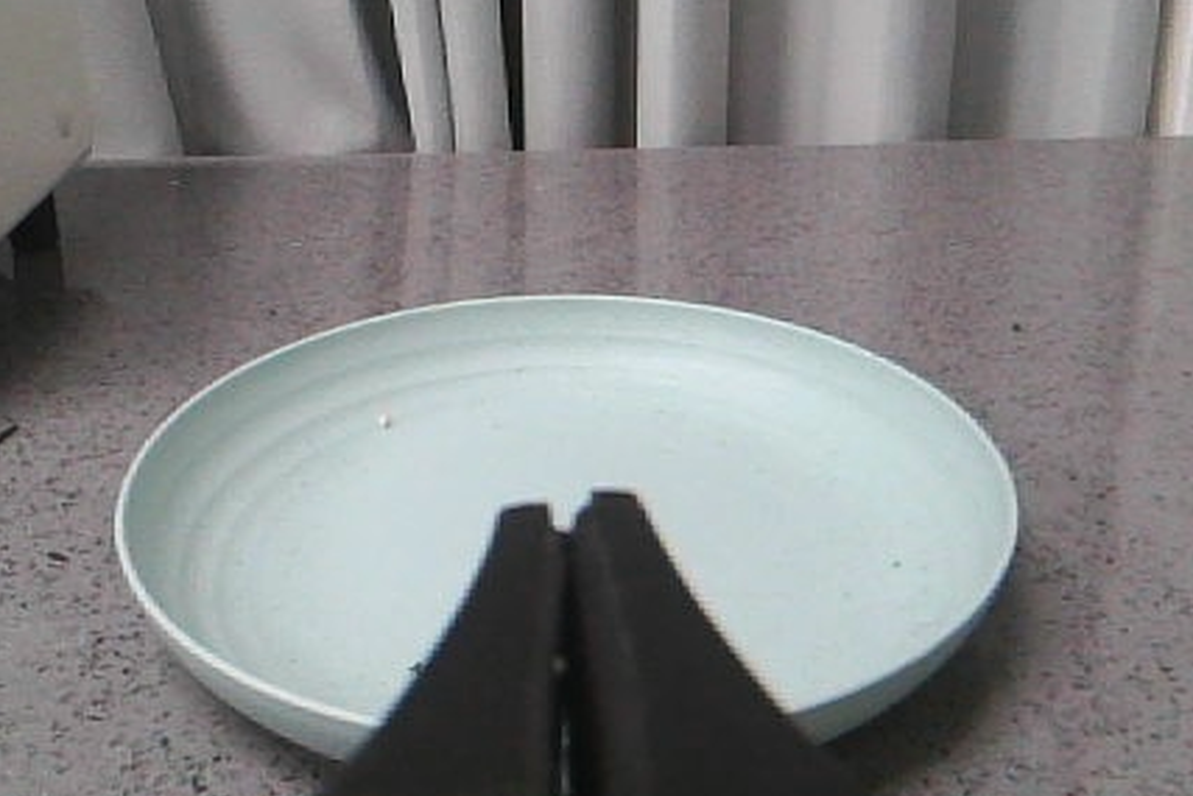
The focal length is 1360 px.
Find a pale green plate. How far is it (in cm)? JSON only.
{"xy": [305, 515], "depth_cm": 33.4}
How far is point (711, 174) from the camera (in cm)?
63.5
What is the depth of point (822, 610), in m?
0.298
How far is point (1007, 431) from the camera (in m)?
0.388
